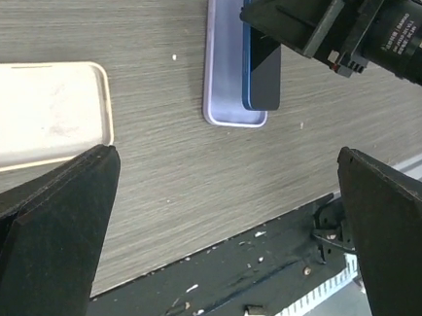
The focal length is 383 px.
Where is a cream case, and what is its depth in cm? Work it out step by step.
Position in the image: (12, 115)
Edges: (16, 63), (19, 168)
Span in the image = √((19 - 16)² + (168 - 63)²) = 105 px
Actual span ≈ 7.8 cm
Distance from the camera = focal length × actual span / span in the image = 383 × 7.8 / 105 = 28.5 cm
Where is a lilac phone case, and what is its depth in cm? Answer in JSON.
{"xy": [224, 52], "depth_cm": 39.7}
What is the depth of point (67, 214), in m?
0.105
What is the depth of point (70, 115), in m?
0.303
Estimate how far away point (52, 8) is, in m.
0.297
